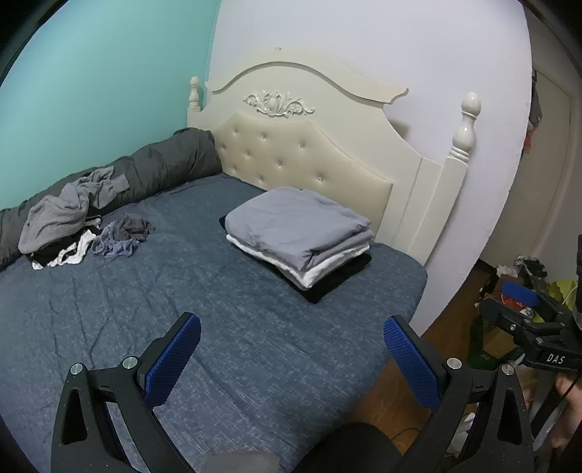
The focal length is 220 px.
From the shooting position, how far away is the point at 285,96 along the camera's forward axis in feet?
2.341

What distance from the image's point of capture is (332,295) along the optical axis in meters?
0.538

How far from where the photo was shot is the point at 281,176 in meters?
0.883

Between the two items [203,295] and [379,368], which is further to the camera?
[203,295]

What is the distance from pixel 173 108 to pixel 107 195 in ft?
2.343

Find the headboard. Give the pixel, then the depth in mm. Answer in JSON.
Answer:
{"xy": [309, 153], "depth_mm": 755}

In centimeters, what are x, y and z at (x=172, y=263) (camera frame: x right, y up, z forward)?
(-35.2, -5.3, 59.1)

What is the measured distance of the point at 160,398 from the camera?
0.202ft

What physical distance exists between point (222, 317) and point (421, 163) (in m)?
0.671

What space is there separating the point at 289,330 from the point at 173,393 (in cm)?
28.0

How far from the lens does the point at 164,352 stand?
0.239ft

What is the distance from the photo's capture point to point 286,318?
0.478 metres

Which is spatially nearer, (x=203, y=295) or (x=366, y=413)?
(x=203, y=295)

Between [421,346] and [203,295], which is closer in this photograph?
[421,346]

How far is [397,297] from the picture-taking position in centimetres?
53.0

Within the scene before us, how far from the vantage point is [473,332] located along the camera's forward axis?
0.970m

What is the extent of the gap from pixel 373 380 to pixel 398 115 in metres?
0.755

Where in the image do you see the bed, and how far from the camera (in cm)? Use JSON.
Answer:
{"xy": [108, 316], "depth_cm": 40.0}

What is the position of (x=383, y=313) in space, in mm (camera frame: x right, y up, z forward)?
(224, -165, 496)
